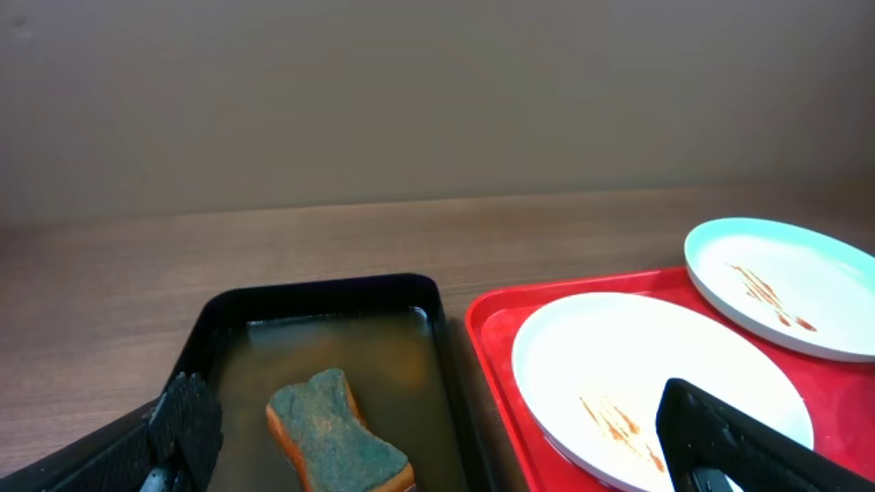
Query: Is the tray at 834,383 located at a straight-line distance of at most 0.2 m from the gripper's fingertips? Write 1 for yes and 0 for no.
Result: 0
Query: To end up at the tray at 834,383, should the plate at 606,342 be nudged left or right?
Result: Right
